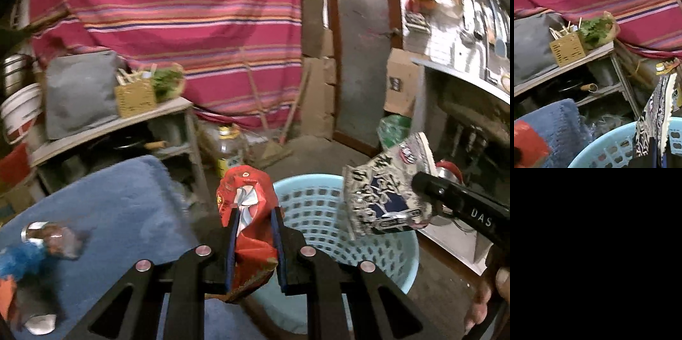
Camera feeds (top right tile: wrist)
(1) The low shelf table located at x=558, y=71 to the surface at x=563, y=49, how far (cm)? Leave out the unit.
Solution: 10.8
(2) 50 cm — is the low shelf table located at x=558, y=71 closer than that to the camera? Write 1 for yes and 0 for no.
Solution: 0
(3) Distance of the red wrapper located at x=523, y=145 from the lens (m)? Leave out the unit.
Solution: 0.195
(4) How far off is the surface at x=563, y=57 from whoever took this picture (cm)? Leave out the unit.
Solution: 89.9
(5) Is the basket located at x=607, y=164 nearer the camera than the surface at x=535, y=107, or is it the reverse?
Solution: basket located at x=607, y=164
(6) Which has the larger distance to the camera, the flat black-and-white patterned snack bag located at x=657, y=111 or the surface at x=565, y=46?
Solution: surface at x=565, y=46
